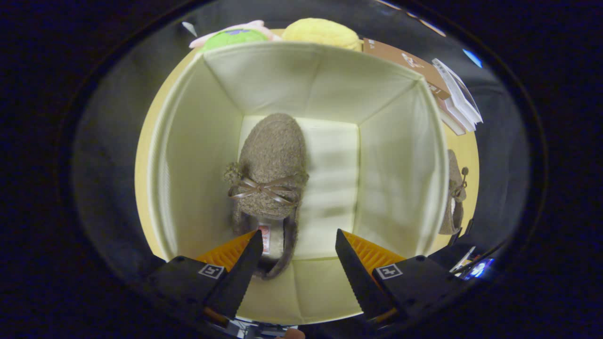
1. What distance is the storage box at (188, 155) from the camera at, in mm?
about 99 mm
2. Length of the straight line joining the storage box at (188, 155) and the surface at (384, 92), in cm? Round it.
about 20 cm
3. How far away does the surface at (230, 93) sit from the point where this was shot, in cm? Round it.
about 14 cm
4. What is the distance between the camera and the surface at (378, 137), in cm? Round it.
about 18 cm
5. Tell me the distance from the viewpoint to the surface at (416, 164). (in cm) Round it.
about 11 cm
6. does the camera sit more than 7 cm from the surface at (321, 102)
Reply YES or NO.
YES
